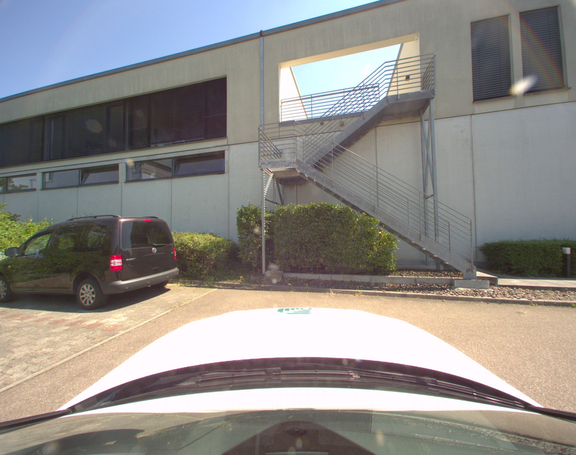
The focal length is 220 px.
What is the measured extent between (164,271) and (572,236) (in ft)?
36.8

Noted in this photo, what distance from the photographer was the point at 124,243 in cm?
434

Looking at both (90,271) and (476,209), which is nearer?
(90,271)

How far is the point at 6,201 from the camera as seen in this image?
40.8 ft

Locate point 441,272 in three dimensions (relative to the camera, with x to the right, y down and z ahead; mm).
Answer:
(3807, 1162, 5488)

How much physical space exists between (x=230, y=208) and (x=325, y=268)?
5.03 meters

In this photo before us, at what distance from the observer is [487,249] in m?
6.29

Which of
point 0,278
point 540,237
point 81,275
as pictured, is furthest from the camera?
point 540,237

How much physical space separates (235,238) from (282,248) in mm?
3541

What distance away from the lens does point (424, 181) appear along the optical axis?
22.9 ft

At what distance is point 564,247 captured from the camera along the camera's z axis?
5.34 metres

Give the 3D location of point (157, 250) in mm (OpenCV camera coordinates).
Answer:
(-3099, 550, 4973)

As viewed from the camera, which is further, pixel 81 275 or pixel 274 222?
pixel 274 222

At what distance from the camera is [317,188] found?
8033mm

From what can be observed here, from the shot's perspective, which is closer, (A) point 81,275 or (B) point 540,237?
(A) point 81,275

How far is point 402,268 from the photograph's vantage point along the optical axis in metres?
6.46

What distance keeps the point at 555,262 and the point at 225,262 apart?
8.71 m

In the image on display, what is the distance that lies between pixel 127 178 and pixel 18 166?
27.8 feet

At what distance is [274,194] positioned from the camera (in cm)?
773

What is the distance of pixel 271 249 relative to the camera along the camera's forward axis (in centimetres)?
712

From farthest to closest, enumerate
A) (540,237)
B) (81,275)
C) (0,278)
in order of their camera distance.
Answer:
(540,237)
(0,278)
(81,275)

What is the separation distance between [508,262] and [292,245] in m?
5.82

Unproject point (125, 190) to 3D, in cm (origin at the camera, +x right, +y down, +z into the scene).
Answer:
(-797, -167, 1029)
